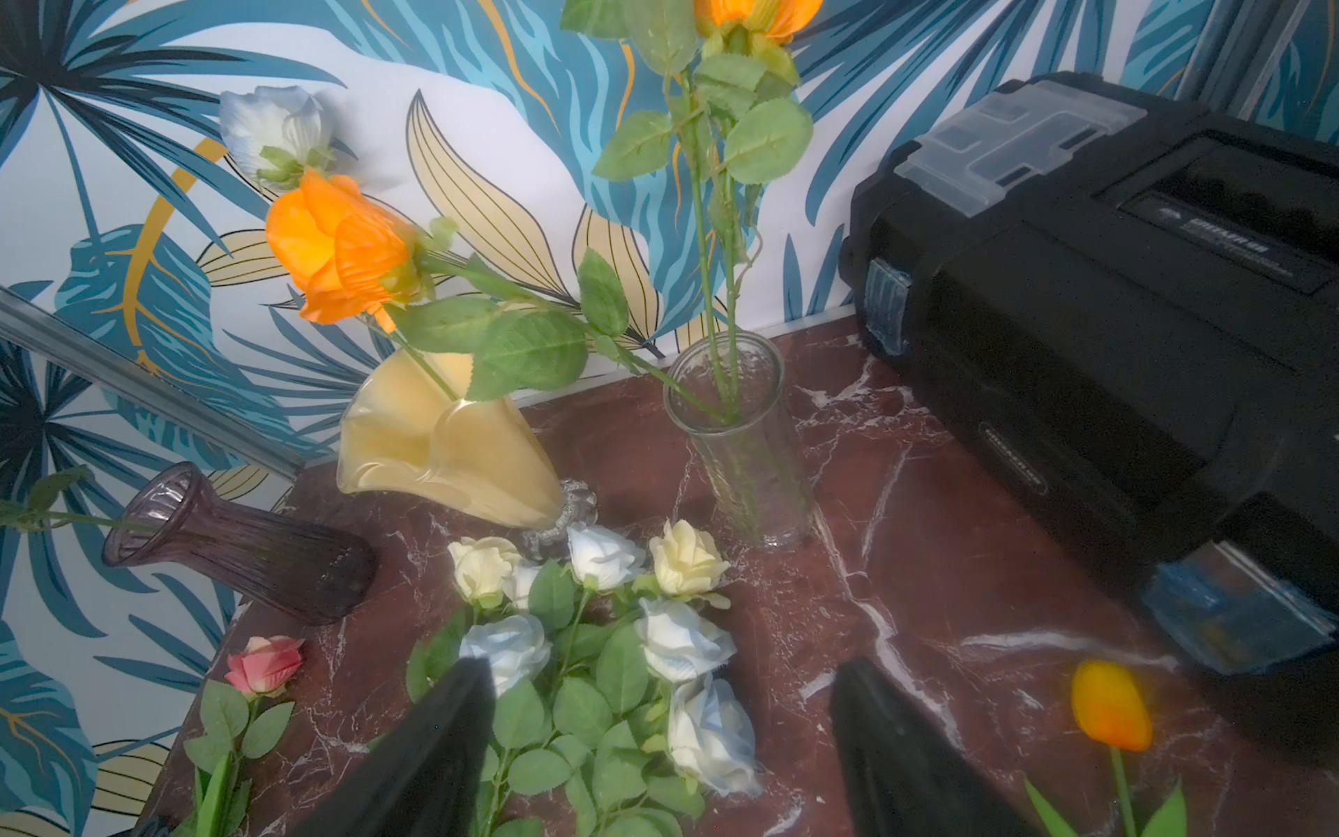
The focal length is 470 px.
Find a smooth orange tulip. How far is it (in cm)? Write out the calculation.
Location: (341, 242)
Edge pixels: (305, 301), (380, 208)
Size in pixels = √((380 - 305)² + (301 - 208)²) = 119 px
Actual size ≈ 5.3 cm
Depth = focal length · actual size / size in pixels = 470 · 5.3 / 119 = 20.9 cm
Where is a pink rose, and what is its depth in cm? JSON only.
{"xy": [267, 664], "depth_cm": 51.6}
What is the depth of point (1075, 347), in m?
0.258
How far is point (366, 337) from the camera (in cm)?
60.6
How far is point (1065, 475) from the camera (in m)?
0.289
